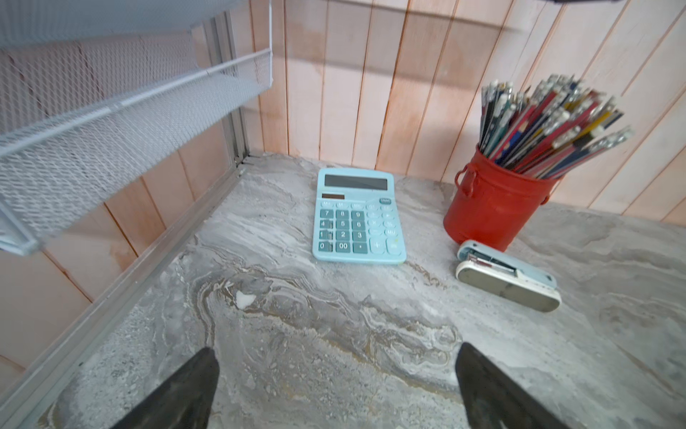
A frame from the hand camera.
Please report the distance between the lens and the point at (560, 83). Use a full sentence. The camera sees the point at (560, 83) at a depth of 22.4 cm.
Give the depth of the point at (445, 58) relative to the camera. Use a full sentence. The distance between the camera and the point at (445, 58) comes out to 36.1 cm.
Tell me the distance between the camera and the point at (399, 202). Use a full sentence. The picture puts the point at (399, 202) at a depth of 39.2 cm.
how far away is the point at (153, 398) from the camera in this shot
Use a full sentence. Seen from the camera, the point at (153, 398) lies at a depth of 6.9 cm.
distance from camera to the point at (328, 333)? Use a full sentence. The camera is separated from the point at (328, 333) by 23.5 cm.
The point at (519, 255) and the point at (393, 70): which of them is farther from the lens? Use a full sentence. Of the point at (519, 255) and the point at (393, 70), the more remote from the camera is the point at (393, 70).
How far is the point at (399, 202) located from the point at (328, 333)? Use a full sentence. distance from the point at (399, 202) to the point at (328, 333) is roughly 23.2 cm
